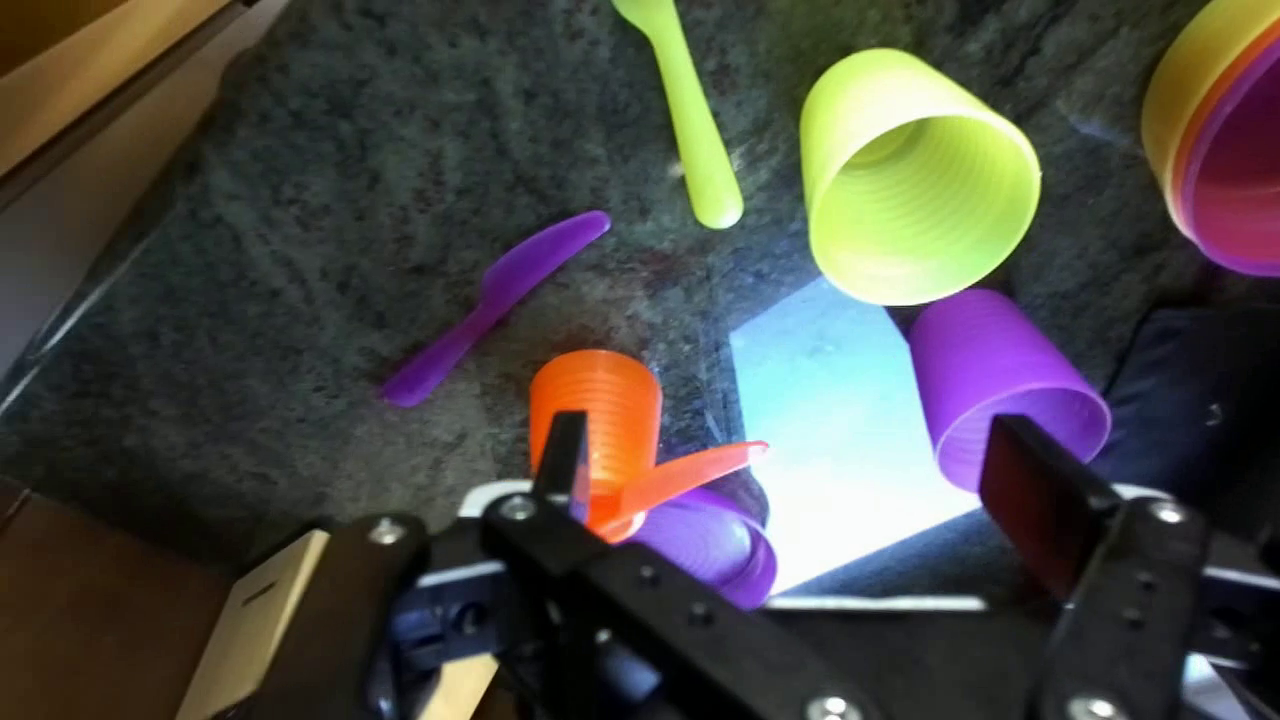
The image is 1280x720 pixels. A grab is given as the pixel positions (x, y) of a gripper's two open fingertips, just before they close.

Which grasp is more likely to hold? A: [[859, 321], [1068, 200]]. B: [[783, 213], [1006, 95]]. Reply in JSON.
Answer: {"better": "B", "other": "slips"}

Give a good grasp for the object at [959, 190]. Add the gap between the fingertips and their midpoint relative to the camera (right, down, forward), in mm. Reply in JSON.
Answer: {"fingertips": [[784, 216], [1006, 89]], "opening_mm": 90, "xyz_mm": [93, -79, 282]}

